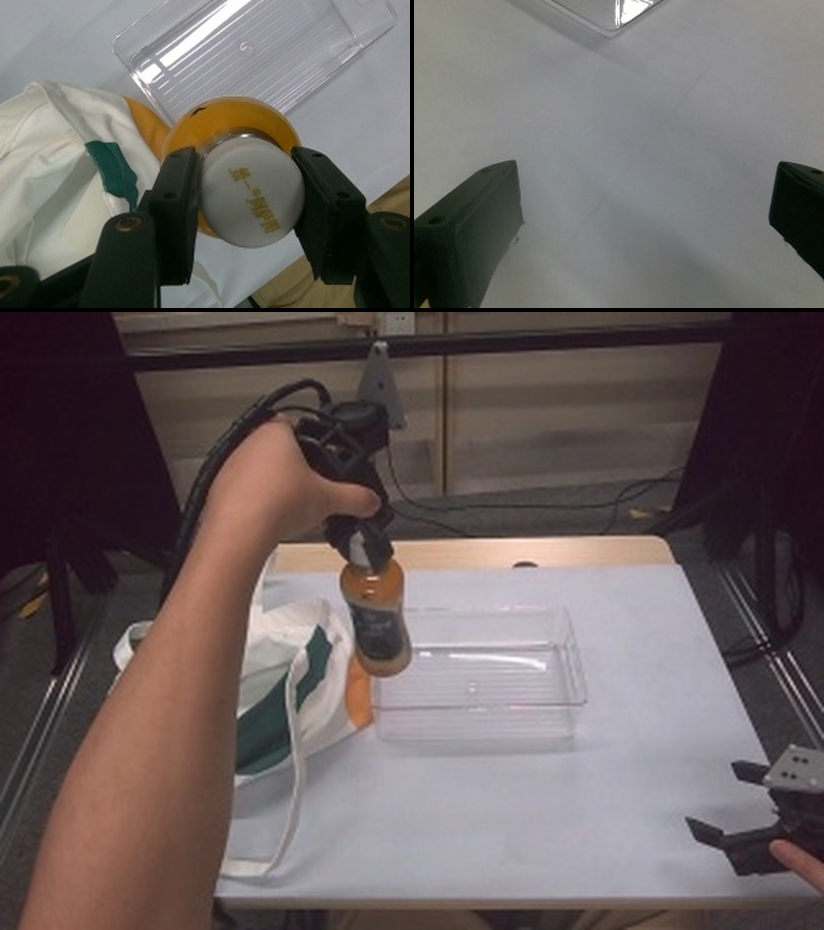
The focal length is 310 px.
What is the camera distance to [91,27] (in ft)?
1.190

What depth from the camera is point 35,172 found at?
0.290m

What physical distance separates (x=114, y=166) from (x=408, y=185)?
458mm

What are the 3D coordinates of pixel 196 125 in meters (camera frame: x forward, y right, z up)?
(0.116, -0.003, 0.010)

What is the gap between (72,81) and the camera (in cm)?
36.9

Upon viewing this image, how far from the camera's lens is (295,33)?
0.381 meters

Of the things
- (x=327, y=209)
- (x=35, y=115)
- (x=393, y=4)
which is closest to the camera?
(x=327, y=209)

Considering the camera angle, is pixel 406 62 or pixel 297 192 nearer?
pixel 297 192

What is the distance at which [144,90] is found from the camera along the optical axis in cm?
37.4

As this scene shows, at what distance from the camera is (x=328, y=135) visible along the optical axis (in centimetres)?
40.1

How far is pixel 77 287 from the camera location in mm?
66

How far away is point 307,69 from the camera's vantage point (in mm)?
388

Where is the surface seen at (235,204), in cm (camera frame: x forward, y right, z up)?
(8.9, 0.9, -1.4)

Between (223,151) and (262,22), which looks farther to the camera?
(262,22)

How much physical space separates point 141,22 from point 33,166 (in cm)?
20.1

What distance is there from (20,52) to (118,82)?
4.50 inches

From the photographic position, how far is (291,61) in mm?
385

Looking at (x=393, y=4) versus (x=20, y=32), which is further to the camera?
(x=393, y=4)

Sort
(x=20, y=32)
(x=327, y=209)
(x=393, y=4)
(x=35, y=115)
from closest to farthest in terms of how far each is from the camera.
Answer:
1. (x=327, y=209)
2. (x=35, y=115)
3. (x=20, y=32)
4. (x=393, y=4)

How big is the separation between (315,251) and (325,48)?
364 millimetres

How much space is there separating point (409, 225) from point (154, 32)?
0.356m

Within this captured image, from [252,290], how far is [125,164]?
0.263 meters

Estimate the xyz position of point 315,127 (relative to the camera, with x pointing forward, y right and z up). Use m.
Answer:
(0.398, 0.143, 0.034)
